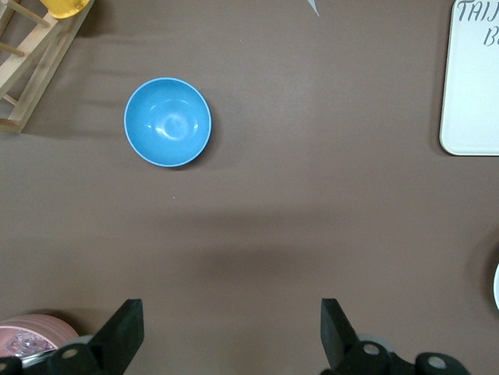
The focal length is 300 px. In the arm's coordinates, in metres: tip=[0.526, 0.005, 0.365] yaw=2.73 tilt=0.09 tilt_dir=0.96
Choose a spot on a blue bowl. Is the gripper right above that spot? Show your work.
Blue bowl: pixel (167, 112)
Going straight down, the gripper lands at: (249, 190)
Gap right in the picture ≈ -0.133 m
Gap up in the picture ≈ 0.134 m
Picture right, in the arm's axes = (cos(yaw), sin(yaw)) = (cos(2.73), sin(2.73)) = (-0.916, 0.400)
Picture up, in the arm's axes = (-sin(yaw), cos(yaw)) = (-0.400, -0.916)
Move = gap right × picture right + gap up × picture up = -0.133 × (-0.916, 0.400) + 0.134 × (-0.400, -0.916) = (0.068, -0.176) m
New position = tip + move = (0.526, 0.005) + (0.068, -0.176) = (0.594, -0.171) m
Distance to move = √(0.068² + (-0.176)²) = 0.189 m
Lined up (within 0.02 m)? 0.189 ≥ 0.02, so no
